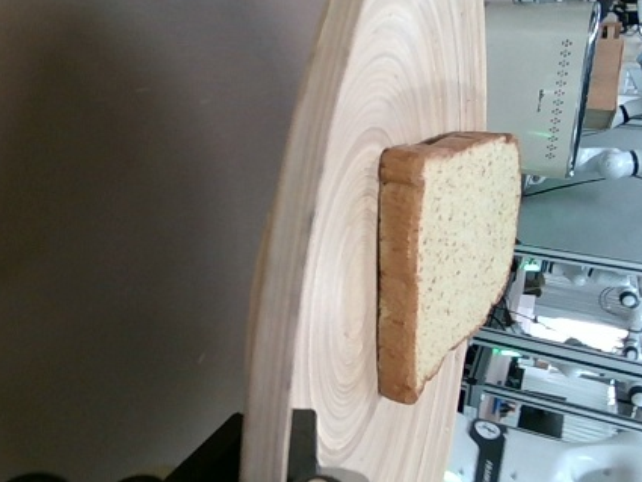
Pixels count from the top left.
1. Any idea how far point [47, 357] is from point [156, 150]? Measure in cm.
9.7
2. Any idea how far point [441, 381] is from point [33, 380]? Measure in cm.
20.3
3. Any idea how far point [585, 38] is from point [369, 236]? Measure in cm.
67.9
4. What distance separates point [585, 38] from the camera? Measure in cm.
76.0
5. When you look at this picture and think about how far things are from the camera, which would you say is nearer, point [47, 357] or point [156, 150]?
point [47, 357]
